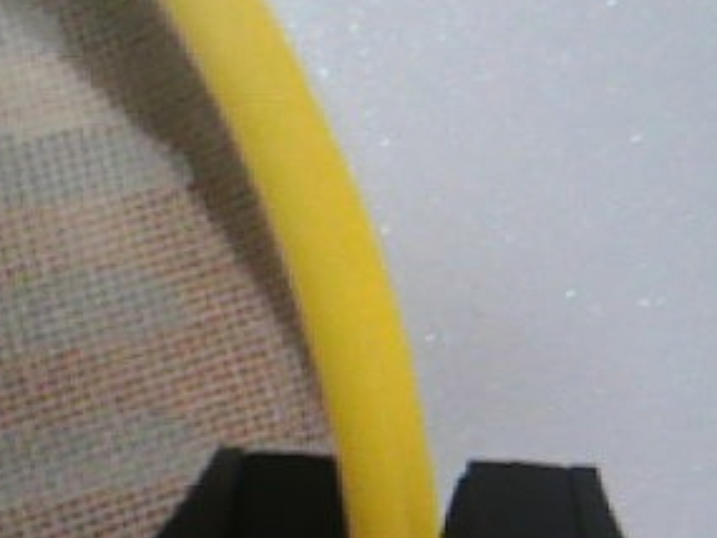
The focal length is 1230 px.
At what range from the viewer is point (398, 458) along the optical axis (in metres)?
0.10

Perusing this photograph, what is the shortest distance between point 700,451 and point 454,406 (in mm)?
36

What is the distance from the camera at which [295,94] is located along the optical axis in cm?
10.6

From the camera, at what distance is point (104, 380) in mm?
148

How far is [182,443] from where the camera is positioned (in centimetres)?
14.9

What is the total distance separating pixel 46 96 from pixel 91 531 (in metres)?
0.05

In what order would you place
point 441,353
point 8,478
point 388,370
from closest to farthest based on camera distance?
point 388,370
point 8,478
point 441,353

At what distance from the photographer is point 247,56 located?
10.7 centimetres

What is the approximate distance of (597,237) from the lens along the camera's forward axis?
0.17 metres

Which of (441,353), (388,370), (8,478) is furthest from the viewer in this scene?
(441,353)

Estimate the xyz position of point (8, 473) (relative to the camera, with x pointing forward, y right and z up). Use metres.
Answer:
(0.148, -0.041, -0.024)

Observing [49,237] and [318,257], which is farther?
[49,237]

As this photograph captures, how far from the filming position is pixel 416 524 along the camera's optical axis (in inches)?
3.74

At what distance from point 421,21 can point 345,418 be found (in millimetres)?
95

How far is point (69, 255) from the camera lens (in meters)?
0.15

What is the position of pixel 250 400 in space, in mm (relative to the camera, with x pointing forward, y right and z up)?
(149, -13, -16)

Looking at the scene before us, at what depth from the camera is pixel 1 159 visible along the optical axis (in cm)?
14.9

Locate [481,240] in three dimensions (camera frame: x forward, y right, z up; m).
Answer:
(0.176, 0.018, 0.004)

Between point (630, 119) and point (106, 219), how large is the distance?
7.6 cm

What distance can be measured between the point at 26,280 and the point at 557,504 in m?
0.07

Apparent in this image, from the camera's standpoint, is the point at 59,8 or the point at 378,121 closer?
the point at 59,8

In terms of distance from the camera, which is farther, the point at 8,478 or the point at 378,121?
the point at 378,121
